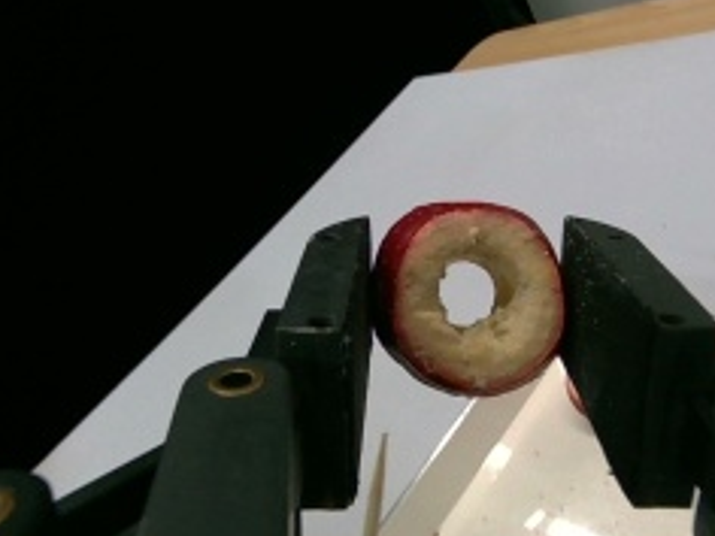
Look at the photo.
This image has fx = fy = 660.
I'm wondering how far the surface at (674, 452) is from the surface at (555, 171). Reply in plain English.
The real-world distance between the surface at (555, 171) and the surface at (674, 452) is approximately 31.7cm.
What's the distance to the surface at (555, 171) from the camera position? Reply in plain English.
From where the picture was taken, the surface at (555, 171) is about 36.8cm away.
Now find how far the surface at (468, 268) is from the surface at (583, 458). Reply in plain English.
The direct distance between the surface at (583, 458) and the surface at (468, 268) works out to 14.5cm.
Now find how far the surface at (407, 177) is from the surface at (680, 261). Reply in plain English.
Measured point to point, the surface at (680, 261) and the surface at (407, 177) are 24.8cm apart.
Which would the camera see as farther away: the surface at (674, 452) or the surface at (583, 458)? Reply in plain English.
Of the pair the surface at (674, 452) and the surface at (583, 458), the one farther out is the surface at (583, 458).
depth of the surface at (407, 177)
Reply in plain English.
The scene depth at the surface at (407, 177) is 48.2cm.
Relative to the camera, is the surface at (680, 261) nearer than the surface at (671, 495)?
no
